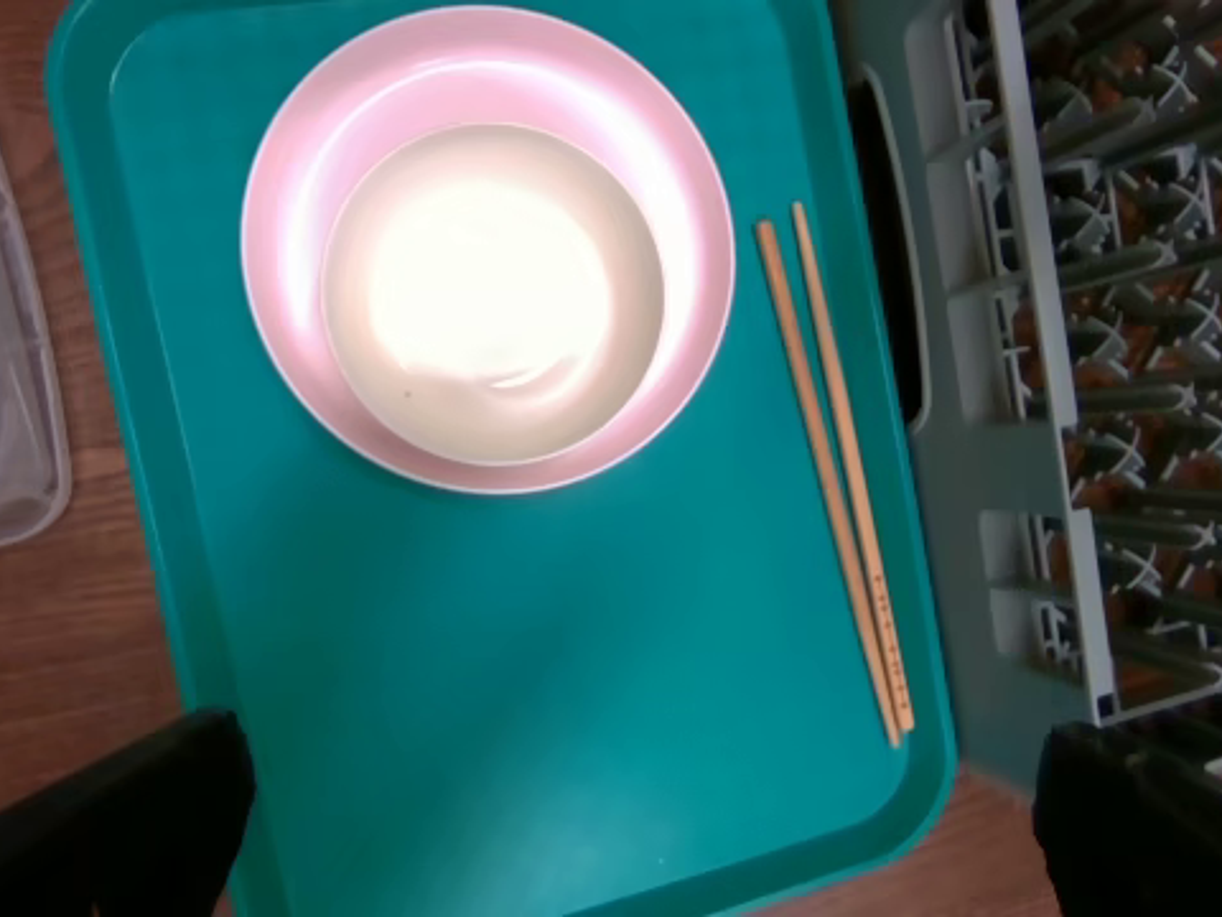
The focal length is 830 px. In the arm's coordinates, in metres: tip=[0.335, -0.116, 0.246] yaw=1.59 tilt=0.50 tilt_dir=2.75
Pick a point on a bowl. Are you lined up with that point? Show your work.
Bowl: pixel (454, 67)
Spot straight below the gripper: (511, 541)
Offset right in the picture ≈ -0.024 m
Offset up in the picture ≈ 0.188 m
Picture right, in the arm's axes = (cos(yaw), sin(yaw)) = (cos(1.59), sin(1.59)) = (-0.019, 1.000)
Picture up, in the arm's axes = (-sin(yaw), cos(yaw)) = (-1.000, -0.019)
Move = offset right × picture right + offset up × picture up = -0.024 × (-0.019, 1.000) + 0.188 × (-1.000, -0.019) = (-0.188, -0.028) m
Target = tip + move = (0.335, -0.116) + (-0.188, -0.028) = (0.147, -0.144) m
Distance to move = √((-0.188)² + (-0.028)²) = 0.190 m
Lined up (within 0.02 m)? 0.190 ≥ 0.02, so no
